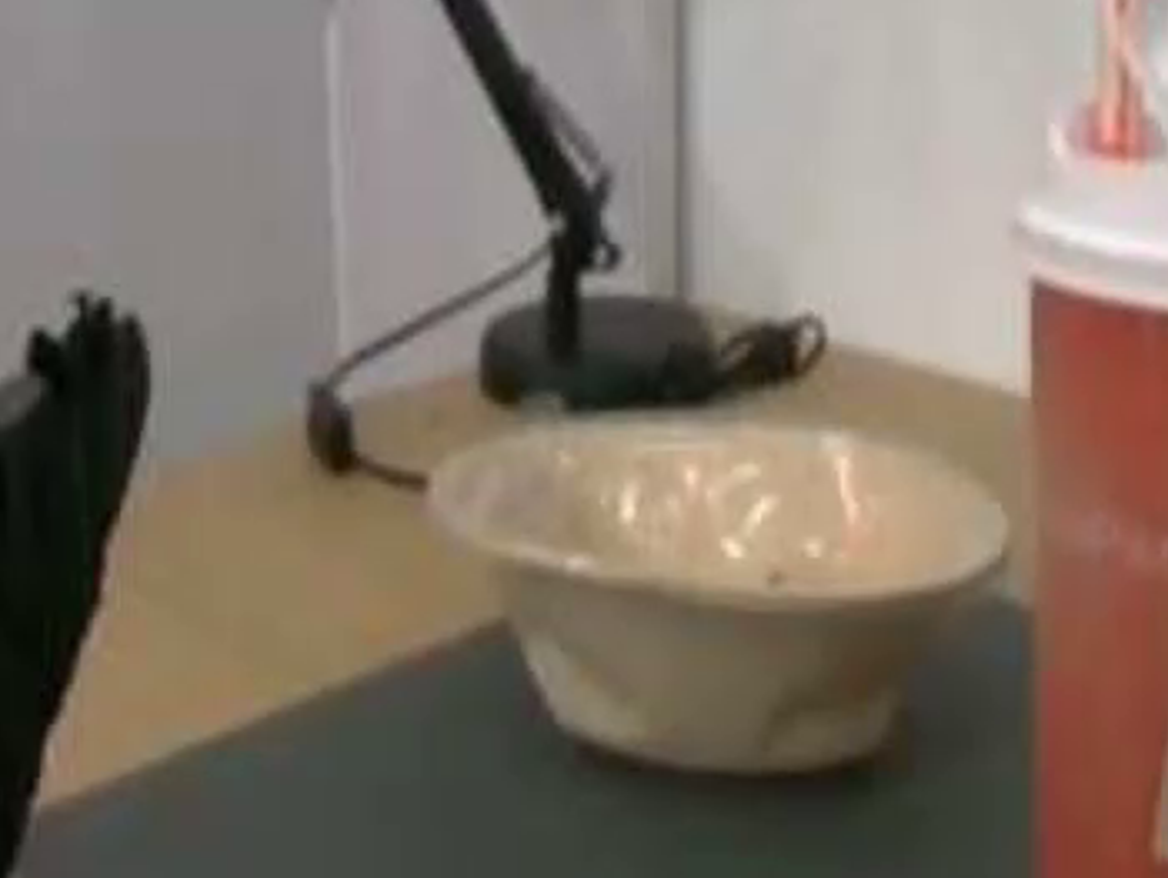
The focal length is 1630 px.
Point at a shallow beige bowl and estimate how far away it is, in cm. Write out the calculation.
Location: (742, 522)
Opposite edges: (712, 769), (721, 422)
Apparent span = sqrt((721 - 712)^2 + (769 - 422)^2) = 347 px
Physical span: about 13.3 cm
Distance from the camera = focal length * physical span / apparent span = 1630 * 13.3 / 347 = 62.5 cm
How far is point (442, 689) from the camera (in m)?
0.647
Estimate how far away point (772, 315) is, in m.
1.143
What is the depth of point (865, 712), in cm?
56.5
